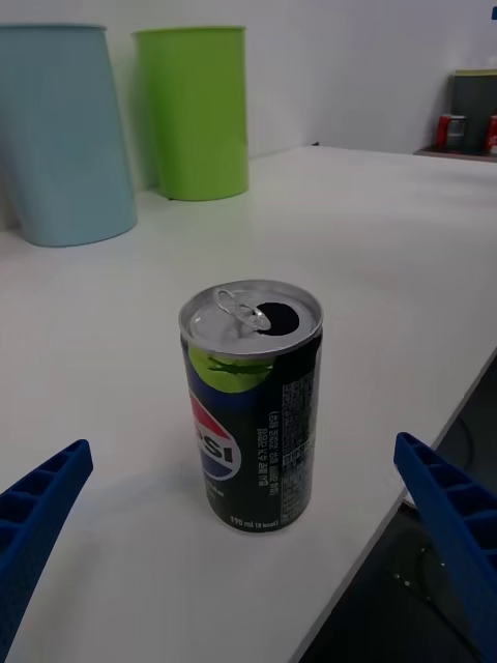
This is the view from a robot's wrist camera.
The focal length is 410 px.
1. i need the depth for the point at (300, 471)
Use cm. No need to be exact. Leave out the unit.
17
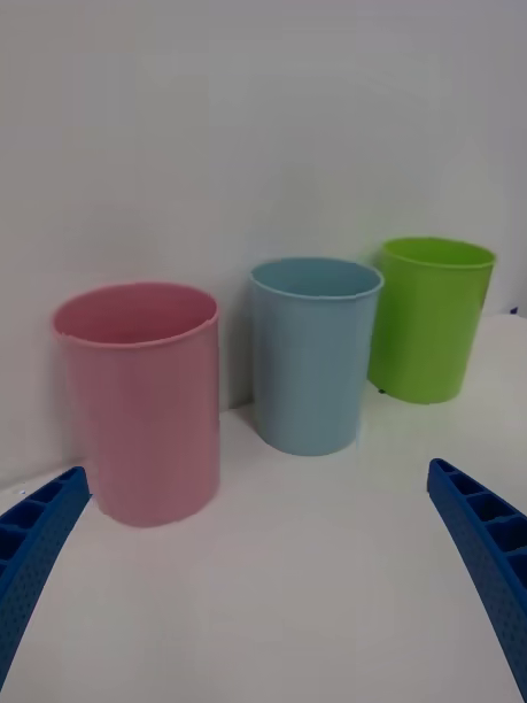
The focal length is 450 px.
2. i need the depth for the point at (98, 35)
Use cm. No need to be exact. Leave out the unit.
42
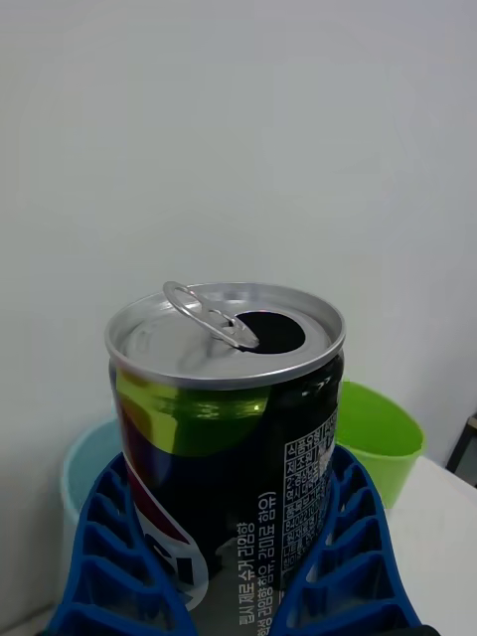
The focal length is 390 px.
3. i need the depth for the point at (436, 397)
Use cm. No need to be exact. Leave out the unit.
93
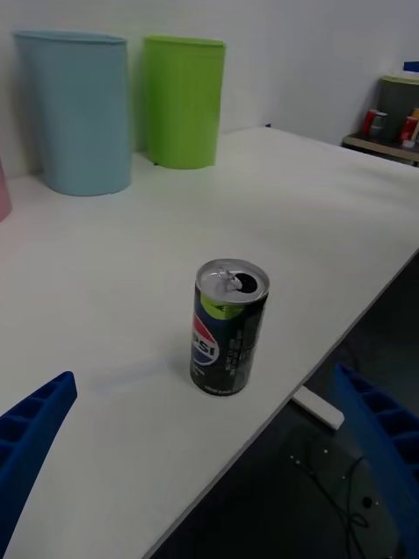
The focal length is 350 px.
4. i need the depth for the point at (166, 75)
Use cm. No need to be exact. Leave out the unit.
62
